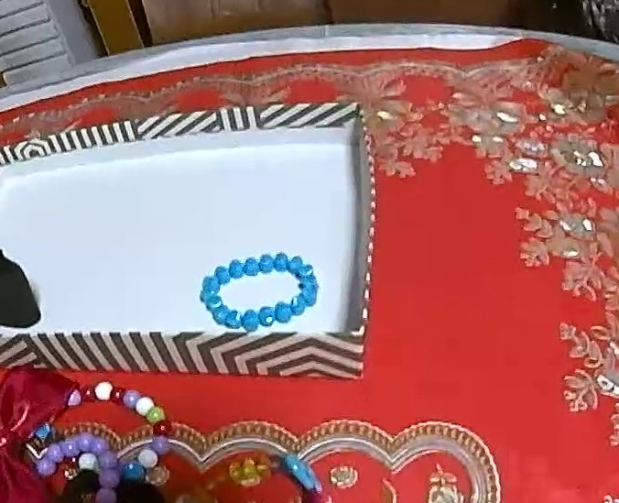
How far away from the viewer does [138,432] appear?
0.865ft

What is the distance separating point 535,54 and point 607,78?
10.6 cm

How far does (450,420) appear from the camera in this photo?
259 mm

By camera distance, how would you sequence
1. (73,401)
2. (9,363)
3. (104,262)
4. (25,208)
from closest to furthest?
(73,401) < (9,363) < (104,262) < (25,208)

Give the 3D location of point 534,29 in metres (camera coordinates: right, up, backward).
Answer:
(0.411, 0.415, -0.898)

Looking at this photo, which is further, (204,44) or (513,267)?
(204,44)

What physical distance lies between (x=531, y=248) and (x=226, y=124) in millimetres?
244

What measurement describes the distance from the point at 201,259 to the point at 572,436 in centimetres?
24.2

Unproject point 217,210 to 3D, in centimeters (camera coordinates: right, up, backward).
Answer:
(-6.3, 3.0, -39.2)

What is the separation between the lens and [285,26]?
3.468 feet

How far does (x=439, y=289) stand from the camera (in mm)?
324

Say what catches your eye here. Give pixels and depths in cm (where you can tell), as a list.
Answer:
- striped tray [117, 354]: 28.0 cm
- purple bead bracelet [81, 492]
- red floral tablecloth [529, 368]: 27.9 cm
- blue bead bracelet [259, 291]

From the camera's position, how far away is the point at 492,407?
0.864 feet

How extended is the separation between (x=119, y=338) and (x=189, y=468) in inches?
2.94

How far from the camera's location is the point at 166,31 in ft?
3.53

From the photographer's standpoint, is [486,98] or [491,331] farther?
[486,98]

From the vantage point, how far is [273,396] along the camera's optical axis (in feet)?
0.91

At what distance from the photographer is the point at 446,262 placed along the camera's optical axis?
341mm
